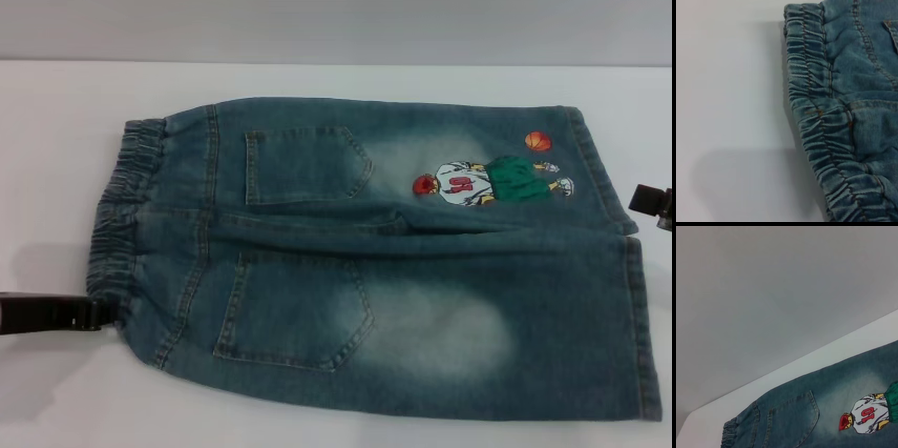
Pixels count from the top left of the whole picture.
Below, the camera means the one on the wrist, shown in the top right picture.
the gathered waistband located at [823, 120] depth from viewpoint: 23.2 centimeters
the gathered waistband located at [823, 120] distance from point [757, 167]: 6.6 centimeters
distance from camera to point [858, 66]: 27.6 centimeters
depth diff point [720, 8] - point [769, 177]: 9.3 centimeters
depth difference (point [855, 45] farther than point [757, 167]): 7.2 centimeters
depth reading for point [821, 84]: 25.9 centimeters
